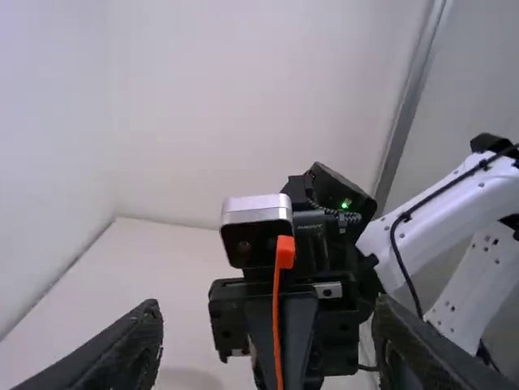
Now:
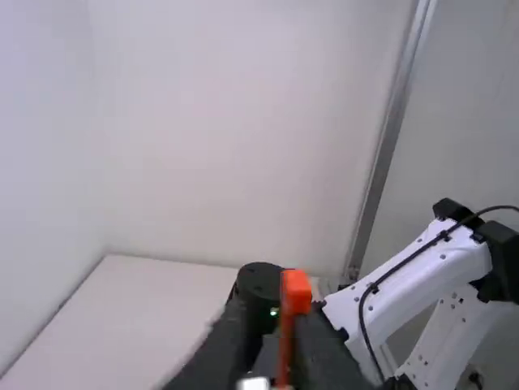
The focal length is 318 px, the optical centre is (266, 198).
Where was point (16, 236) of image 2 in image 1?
[28, 185]
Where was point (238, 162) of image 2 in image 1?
[252, 123]
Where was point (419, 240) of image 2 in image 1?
[455, 172]
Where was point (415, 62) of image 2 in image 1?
[443, 17]
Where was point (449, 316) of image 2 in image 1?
[481, 259]
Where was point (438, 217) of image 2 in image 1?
[475, 151]
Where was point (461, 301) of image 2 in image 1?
[495, 242]
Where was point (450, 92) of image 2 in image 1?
[478, 51]
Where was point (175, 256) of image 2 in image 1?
[185, 221]
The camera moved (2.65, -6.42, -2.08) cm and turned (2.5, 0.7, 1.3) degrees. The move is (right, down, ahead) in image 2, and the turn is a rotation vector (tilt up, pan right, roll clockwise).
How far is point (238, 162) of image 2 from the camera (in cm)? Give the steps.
In image 1: (252, 123)
Lens distortion: small
With the camera's turn undone = (252, 123) rotated by (-2.5, -0.7, -1.3) degrees = (247, 138)
Disparity in y = 138 - 162 = -24 px
Pixels from centre = 138 - 198 = -60 px
Depth = (focal length * move down - pixels from centre * move ahead) / disparity = (318 * (-6.42) - (-60) * (-2.08)) / (-24) = (-2041.56 - 124.8) / (-24) = -2166.36 / (-24) = 90.3 cm
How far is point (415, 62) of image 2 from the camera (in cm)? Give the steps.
In image 1: (443, 17)
Lens distortion: small
With the camera's turn undone = (443, 17) rotated by (-2.5, -0.7, -1.3) degrees = (430, 32)
Disparity in y = 32 - 62 = -30 px
Pixels from centre = 32 - 198 = -166 px
Depth = (focal length * move down - pixels from centre * move ahead) / disparity = (318 * (-6.42) - (-166) * (-2.08)) / (-30) = (-2041.56 - 345.28) / (-30) = -2386.84 / (-30) = 79.6 cm
